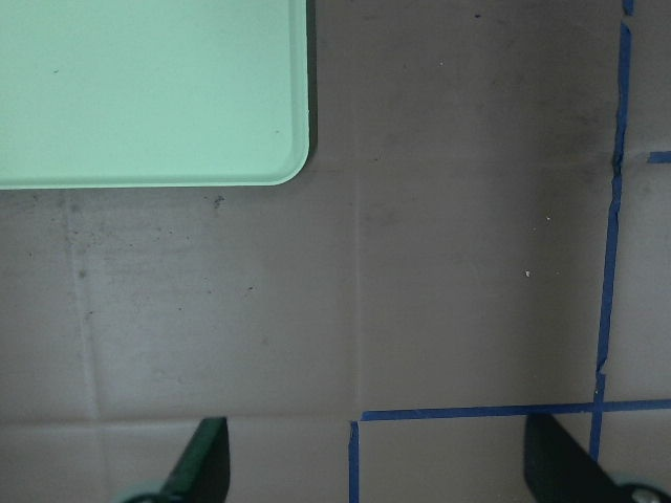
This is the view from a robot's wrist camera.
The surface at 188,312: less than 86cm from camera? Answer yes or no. Yes
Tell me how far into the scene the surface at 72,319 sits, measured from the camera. About 44.0cm from the camera.
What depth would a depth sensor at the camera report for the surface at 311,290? Roughly 44.2cm from the viewpoint.
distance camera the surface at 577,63 About 41.4cm from the camera.
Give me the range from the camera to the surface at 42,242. That's 42.8cm.
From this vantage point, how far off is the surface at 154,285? Somewhere near 43.7cm.
